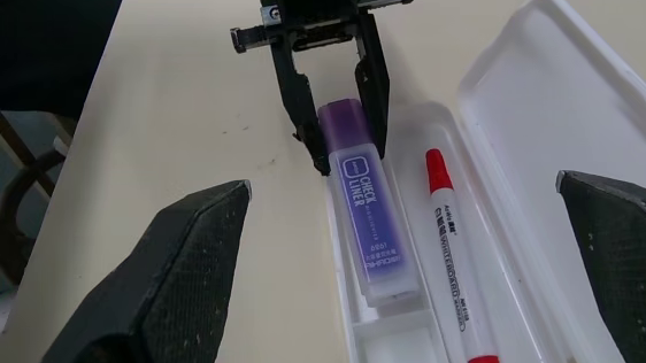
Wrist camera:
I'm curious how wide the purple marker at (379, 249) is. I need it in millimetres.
27 mm
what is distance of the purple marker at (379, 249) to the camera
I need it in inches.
8.5 in
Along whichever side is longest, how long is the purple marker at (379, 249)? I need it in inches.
4.2 in
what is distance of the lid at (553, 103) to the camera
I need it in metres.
0.224 m
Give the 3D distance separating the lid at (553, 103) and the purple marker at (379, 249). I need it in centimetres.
11.2 cm
